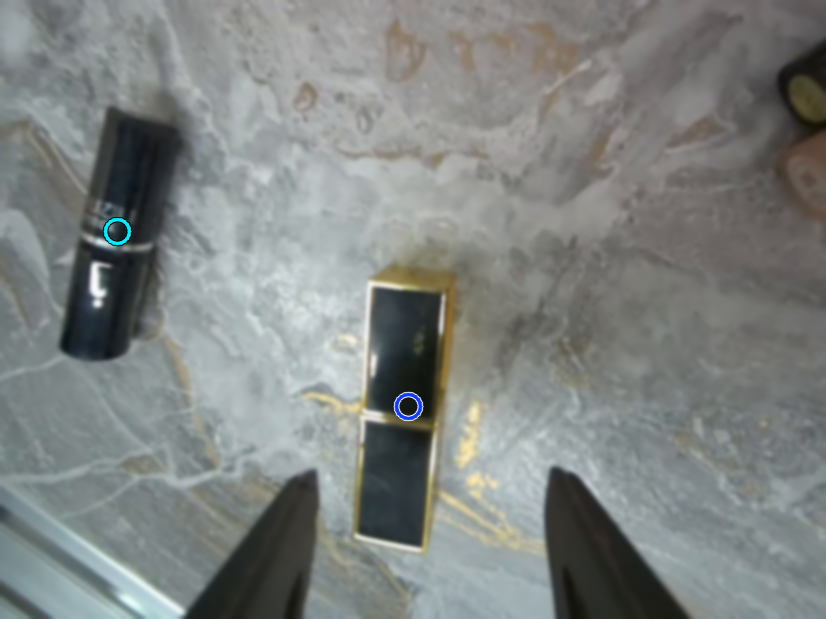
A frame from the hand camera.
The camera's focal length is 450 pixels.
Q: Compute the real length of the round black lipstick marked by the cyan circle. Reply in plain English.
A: The overall length of the round black lipstick marked by the cyan circle works out to 7.5cm.
